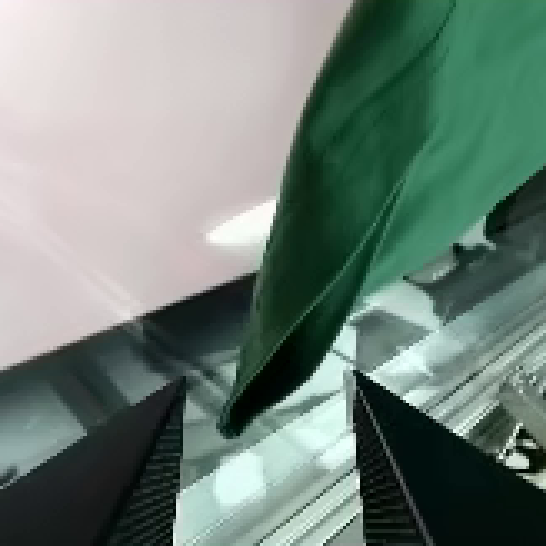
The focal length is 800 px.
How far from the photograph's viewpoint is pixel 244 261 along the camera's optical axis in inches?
9.15

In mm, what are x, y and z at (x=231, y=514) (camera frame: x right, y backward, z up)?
(-17, -324, -98)

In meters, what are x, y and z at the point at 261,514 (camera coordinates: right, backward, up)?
(-0.005, -0.350, -0.106)

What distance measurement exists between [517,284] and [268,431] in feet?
0.81

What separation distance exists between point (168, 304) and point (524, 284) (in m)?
0.35

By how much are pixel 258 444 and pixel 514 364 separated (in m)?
0.32

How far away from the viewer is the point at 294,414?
31.9cm

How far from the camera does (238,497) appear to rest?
0.32 metres

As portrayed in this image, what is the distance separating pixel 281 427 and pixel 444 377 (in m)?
0.19

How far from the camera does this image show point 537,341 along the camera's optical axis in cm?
60.5

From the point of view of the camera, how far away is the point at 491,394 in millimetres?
543

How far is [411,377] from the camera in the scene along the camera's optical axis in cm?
42.3

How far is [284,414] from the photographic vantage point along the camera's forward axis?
0.31 metres

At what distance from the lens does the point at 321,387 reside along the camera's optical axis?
327mm

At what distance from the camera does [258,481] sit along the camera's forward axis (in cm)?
32.7

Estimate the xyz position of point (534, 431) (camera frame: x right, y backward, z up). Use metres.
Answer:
(0.169, -0.518, -0.103)
